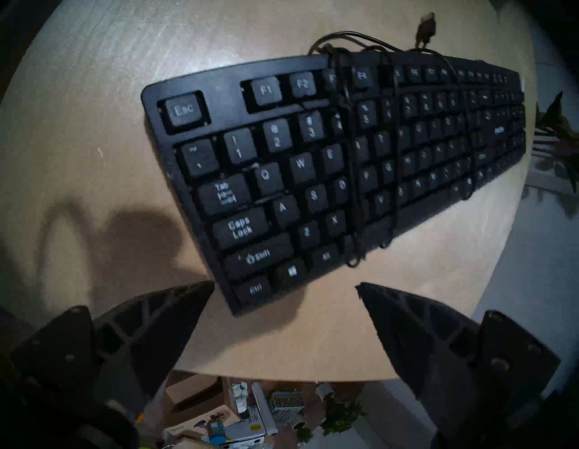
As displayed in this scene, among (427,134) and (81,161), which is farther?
(427,134)

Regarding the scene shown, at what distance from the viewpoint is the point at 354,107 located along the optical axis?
0.12m

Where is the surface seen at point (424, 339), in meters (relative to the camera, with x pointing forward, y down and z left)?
(0.062, 0.036, -0.043)

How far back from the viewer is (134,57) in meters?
0.09

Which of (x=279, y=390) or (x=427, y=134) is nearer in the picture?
(x=427, y=134)

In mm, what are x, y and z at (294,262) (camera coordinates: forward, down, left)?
(127, 23, -4)

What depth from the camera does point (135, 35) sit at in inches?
3.50

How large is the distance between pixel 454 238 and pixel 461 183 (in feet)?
0.31

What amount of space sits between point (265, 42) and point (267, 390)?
4.938 feet

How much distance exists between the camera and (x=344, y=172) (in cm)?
12.6

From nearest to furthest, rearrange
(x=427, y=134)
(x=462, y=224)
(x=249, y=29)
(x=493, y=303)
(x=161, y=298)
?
(x=161, y=298), (x=249, y=29), (x=427, y=134), (x=462, y=224), (x=493, y=303)

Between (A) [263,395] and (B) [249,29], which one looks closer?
(B) [249,29]

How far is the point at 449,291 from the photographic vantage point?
262mm

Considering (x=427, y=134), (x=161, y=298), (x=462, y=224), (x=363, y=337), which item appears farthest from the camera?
(x=462, y=224)

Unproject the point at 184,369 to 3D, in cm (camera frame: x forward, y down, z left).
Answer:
(14.8, 10.9, 7.5)

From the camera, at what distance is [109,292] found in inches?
4.60

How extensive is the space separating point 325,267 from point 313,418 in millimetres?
1849

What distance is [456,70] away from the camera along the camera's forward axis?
0.14 meters

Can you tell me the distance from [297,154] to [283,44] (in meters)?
0.07

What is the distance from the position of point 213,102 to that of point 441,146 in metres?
0.16

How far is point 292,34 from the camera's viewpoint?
11.8 cm

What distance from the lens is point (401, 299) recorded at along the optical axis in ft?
0.27

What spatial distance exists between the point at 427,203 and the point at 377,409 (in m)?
2.03
